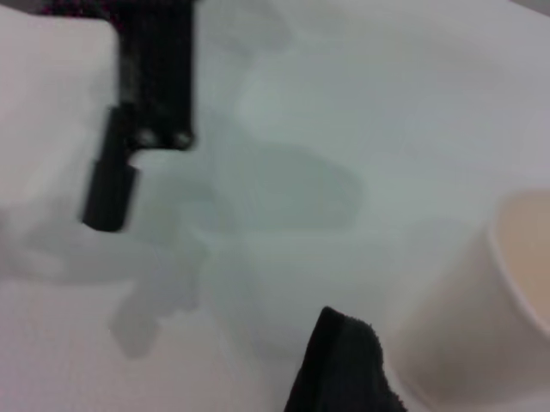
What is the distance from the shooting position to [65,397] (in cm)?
19.3

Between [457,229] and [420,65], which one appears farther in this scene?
[420,65]

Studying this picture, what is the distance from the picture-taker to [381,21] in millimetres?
474

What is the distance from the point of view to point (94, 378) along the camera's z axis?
20.1 centimetres

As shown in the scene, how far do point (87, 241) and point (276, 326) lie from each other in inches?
3.70

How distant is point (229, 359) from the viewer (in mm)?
225

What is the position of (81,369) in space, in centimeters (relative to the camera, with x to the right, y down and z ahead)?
(-7.6, 6.2, 20.1)

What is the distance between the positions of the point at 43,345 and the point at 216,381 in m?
0.069

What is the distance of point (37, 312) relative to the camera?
208 millimetres

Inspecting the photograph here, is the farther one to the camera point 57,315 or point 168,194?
point 168,194

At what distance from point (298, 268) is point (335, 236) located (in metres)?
0.035

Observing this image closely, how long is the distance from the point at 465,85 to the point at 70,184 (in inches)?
13.61

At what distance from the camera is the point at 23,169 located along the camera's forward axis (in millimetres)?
246

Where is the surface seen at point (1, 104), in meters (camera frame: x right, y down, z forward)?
(-0.141, -0.052, 0.265)

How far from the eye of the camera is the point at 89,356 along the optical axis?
0.205m

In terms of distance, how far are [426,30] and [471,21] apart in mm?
83

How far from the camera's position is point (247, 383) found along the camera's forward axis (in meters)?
0.221

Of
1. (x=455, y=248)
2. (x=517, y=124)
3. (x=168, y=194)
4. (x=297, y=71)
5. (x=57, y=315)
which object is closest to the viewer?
(x=57, y=315)

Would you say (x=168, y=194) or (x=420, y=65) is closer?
(x=168, y=194)

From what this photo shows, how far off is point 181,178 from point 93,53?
0.102 meters

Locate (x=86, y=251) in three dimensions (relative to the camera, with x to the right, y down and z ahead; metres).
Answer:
(-0.086, 0.019, 0.232)

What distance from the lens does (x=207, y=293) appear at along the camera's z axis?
0.240 metres

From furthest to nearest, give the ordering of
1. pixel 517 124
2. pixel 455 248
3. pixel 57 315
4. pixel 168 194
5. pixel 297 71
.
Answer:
pixel 517 124 > pixel 297 71 > pixel 455 248 > pixel 168 194 > pixel 57 315
